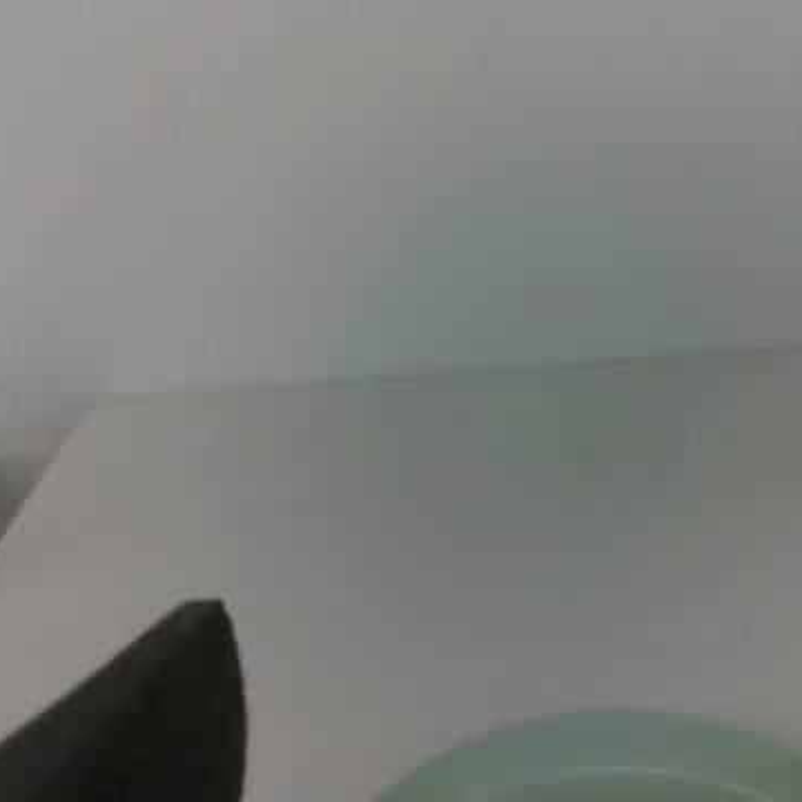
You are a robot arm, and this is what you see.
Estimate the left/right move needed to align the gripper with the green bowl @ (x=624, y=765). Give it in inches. Just about 1.2 in right.
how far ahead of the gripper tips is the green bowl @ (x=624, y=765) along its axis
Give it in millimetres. That'd be 177 mm.
